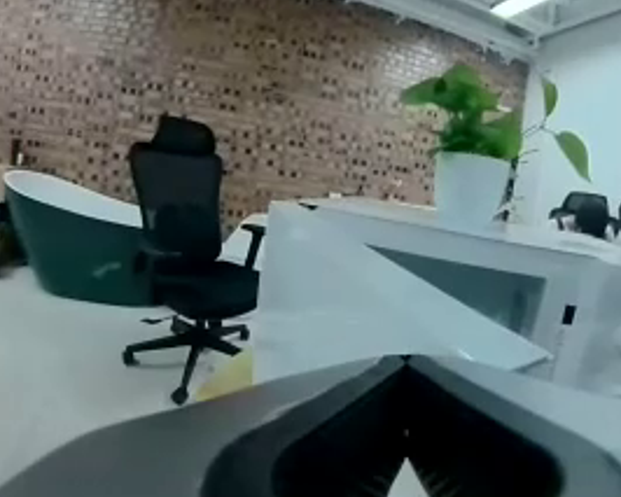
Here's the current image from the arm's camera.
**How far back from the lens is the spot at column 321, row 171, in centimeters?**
roughly 283.7 centimeters

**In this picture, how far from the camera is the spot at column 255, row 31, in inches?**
roughly 98.2 inches

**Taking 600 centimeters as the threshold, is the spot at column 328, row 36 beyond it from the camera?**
nope

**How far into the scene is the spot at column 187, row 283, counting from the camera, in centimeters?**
roughly 160.1 centimeters

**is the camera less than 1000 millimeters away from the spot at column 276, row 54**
nope

